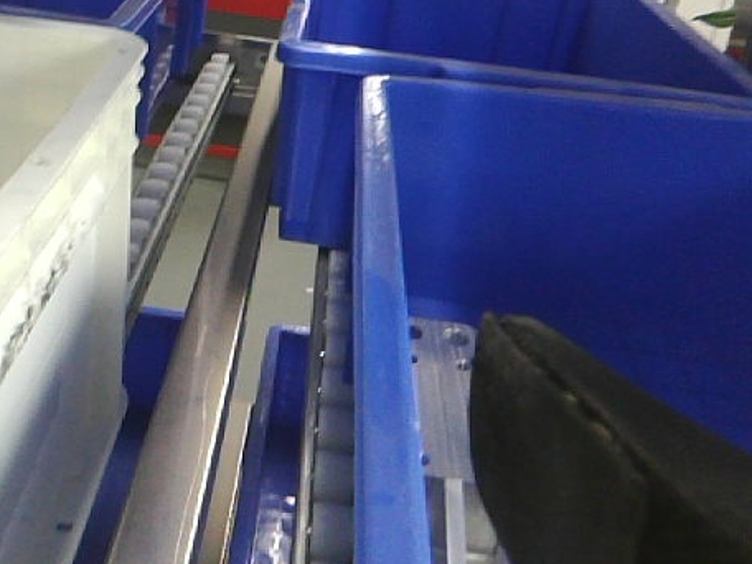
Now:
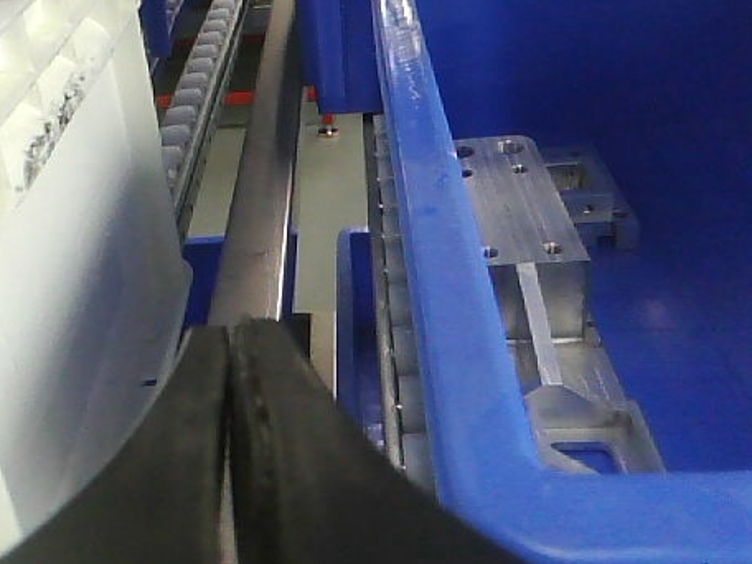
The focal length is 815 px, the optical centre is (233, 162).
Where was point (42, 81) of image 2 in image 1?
[34, 265]
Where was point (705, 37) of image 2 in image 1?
[651, 254]
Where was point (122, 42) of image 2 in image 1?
[114, 190]
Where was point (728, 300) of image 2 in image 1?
hidden
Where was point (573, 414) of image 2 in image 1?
out of view
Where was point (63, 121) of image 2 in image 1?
[45, 299]
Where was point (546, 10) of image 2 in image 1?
[512, 198]
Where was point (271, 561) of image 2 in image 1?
on the gripper
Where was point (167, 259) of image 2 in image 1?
[107, 388]
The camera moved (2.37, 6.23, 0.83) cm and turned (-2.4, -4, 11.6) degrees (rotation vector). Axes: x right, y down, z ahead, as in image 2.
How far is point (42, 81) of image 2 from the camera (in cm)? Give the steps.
In image 1: (34, 265)
Lens distortion: small
With the camera's turn undone = (34, 265) rotated by (2.4, 4, -11.6) degrees = (115, 261)
Disparity in y = 261 - 81 = 180 px
Pixels from centre = 261 - 162 = 99 px
Depth = (focal length · move down - pixels from centre · move ahead) / disparity = (815 · 6.23 - 99 · 0.83) / 180 = (5077.45 - 82.17) / 180 = 4995.28 / 180 = 27.8 cm
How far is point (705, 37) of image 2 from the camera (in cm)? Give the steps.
In image 1: (651, 254)
Lens distortion: small
With the camera's turn undone = (651, 254) rotated by (2.4, 4, -11.6) degrees = (732, 128)
Disparity in y = 128 - 37 = 91 px
Pixels from centre = 128 - 162 = -34 px
Depth = (focal length · move down - pixels from centre · move ahead) / disparity = (815 · 6.23 - (-34) · 0.83) / 91 = (5077.45 - (-28.22)) / 91 = 5105.67 / 91 = 56.1 cm
